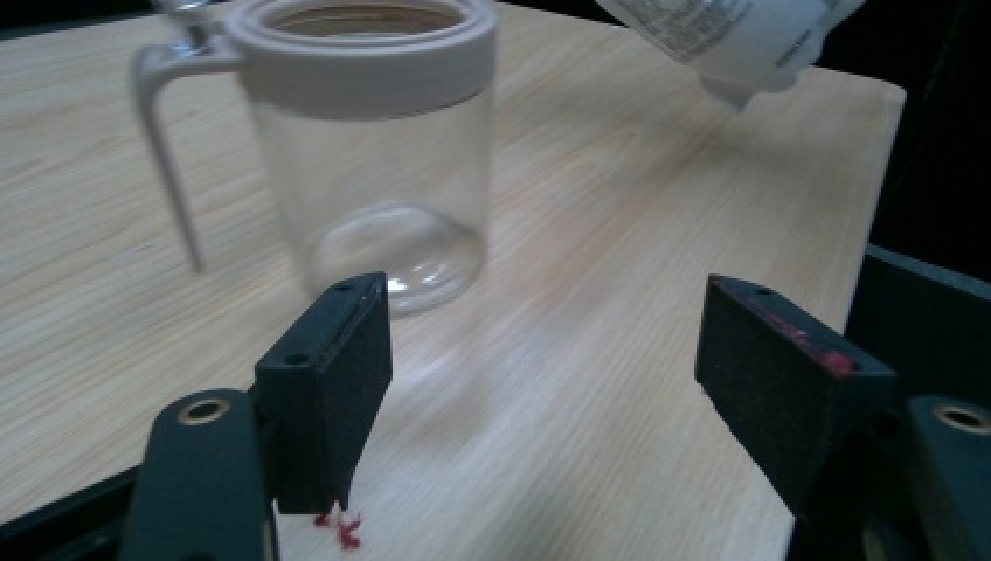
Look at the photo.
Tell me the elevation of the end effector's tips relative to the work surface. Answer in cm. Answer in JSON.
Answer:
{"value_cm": 5}
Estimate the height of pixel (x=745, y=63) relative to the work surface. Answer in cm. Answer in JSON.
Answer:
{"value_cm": 5}
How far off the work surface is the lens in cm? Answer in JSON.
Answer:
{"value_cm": 13}
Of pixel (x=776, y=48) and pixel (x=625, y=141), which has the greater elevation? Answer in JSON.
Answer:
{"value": "pixel (x=776, y=48)"}
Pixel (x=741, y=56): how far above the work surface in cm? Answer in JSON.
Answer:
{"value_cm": 6}
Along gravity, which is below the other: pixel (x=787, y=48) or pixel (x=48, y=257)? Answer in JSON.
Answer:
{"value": "pixel (x=48, y=257)"}
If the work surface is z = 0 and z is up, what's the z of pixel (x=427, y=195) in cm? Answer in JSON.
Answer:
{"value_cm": 5}
